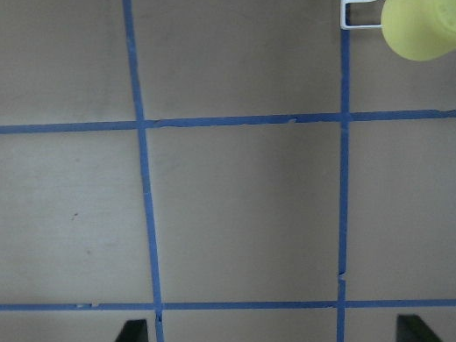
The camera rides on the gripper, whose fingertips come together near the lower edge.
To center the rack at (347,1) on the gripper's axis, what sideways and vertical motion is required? It's 10.2 cm to the right and 21.5 cm up.
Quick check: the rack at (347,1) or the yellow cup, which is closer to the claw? My pick is the yellow cup.
